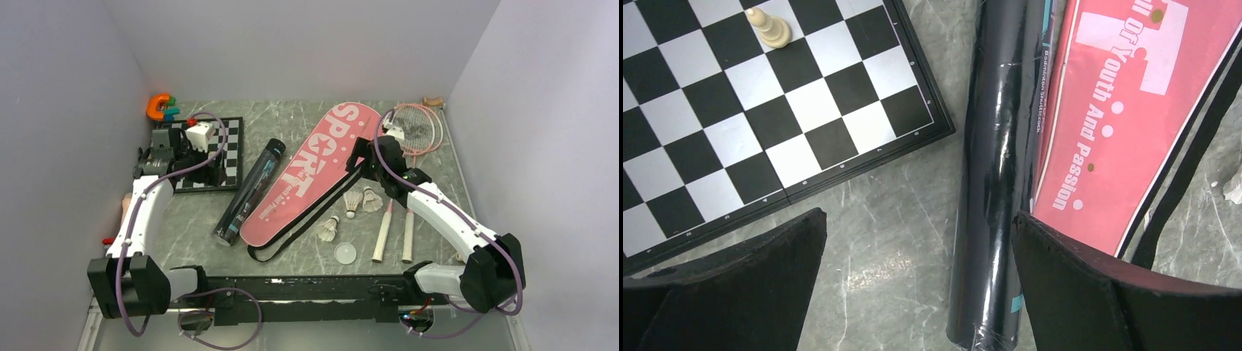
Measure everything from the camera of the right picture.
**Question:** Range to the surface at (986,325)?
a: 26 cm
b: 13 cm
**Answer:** a: 26 cm

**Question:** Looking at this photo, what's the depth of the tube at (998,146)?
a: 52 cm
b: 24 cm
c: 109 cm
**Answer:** b: 24 cm

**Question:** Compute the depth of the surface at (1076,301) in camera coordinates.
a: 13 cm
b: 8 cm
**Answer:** b: 8 cm

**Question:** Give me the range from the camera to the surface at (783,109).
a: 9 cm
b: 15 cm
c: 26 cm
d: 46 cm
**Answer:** c: 26 cm

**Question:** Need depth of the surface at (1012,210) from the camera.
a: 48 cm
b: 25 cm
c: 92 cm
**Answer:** b: 25 cm

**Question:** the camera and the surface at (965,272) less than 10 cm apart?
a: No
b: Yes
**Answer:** a: No

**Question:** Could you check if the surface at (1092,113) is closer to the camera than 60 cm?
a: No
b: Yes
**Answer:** b: Yes

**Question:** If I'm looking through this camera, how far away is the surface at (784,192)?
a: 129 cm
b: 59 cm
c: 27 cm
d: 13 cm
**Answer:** c: 27 cm

